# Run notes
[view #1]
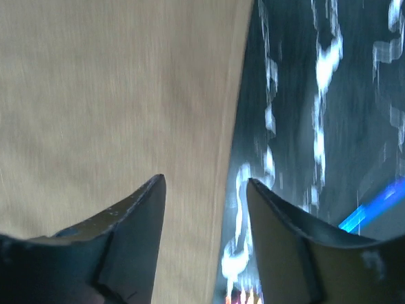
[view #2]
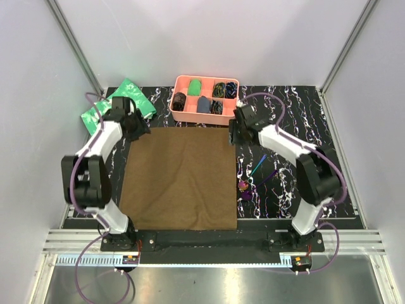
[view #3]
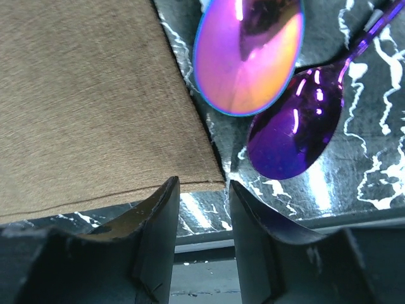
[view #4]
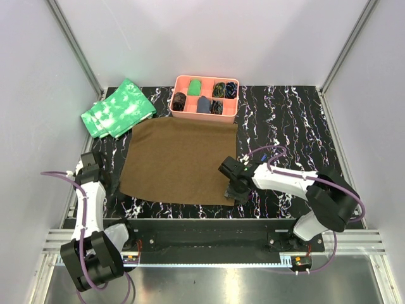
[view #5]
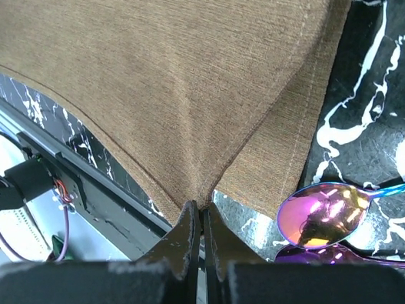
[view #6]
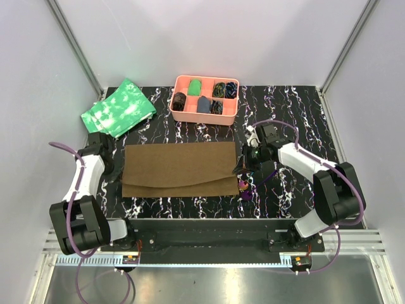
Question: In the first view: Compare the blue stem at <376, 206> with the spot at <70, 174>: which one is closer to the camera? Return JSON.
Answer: {"value": "blue stem at <376, 206>"}

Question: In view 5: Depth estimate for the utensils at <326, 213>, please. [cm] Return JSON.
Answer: {"value_cm": 17.3}

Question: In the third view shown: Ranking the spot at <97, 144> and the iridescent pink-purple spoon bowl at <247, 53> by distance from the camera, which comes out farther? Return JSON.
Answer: {"value": "spot at <97, 144>"}

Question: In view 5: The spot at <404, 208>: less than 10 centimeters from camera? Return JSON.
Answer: {"value": false}

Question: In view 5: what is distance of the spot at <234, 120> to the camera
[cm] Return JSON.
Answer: {"value_cm": 18.5}

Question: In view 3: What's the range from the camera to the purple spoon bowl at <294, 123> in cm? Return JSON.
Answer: {"value_cm": 10.7}

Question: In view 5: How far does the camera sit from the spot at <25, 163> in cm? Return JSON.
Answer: {"value_cm": 49.5}

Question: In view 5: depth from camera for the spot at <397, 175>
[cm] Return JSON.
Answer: {"value_cm": 15.0}

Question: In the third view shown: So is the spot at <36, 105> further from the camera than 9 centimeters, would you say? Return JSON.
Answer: {"value": true}

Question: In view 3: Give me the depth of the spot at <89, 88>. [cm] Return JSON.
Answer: {"value_cm": 12.9}

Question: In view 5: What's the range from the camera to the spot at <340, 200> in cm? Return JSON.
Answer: {"value_cm": 16.9}

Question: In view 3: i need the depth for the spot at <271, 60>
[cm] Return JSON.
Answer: {"value_cm": 8.8}

